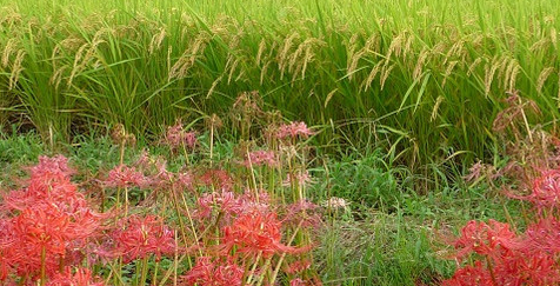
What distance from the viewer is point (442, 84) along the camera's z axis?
9.80 feet

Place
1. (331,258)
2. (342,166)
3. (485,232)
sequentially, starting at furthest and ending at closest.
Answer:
(342,166) > (331,258) > (485,232)

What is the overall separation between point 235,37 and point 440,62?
858 millimetres

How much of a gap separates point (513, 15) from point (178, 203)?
2.61 metres

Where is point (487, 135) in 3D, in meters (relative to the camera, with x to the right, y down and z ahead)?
(0.77, -0.03, 2.99)

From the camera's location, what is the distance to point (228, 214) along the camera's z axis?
1.24m

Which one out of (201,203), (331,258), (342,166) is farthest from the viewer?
(342,166)

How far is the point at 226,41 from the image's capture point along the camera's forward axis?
11.4ft

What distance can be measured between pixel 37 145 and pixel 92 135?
237mm

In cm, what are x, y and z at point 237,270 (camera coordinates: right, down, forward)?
(-5, 15, 100)

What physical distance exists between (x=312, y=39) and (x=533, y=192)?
2072 mm

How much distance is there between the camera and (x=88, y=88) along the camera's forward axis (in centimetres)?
359

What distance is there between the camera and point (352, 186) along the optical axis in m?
2.73

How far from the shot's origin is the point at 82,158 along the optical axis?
3180 mm

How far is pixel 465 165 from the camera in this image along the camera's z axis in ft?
9.69

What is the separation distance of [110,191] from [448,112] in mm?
1291

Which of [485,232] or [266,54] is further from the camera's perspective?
[266,54]

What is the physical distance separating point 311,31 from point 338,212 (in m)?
1.12

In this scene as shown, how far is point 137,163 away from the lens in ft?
5.09

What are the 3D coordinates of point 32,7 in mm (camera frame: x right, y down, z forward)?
(-1352, -740, 4484)

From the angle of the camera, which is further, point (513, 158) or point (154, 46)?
point (154, 46)

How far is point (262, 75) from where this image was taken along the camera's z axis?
3.19 m

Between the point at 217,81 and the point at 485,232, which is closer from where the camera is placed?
the point at 485,232
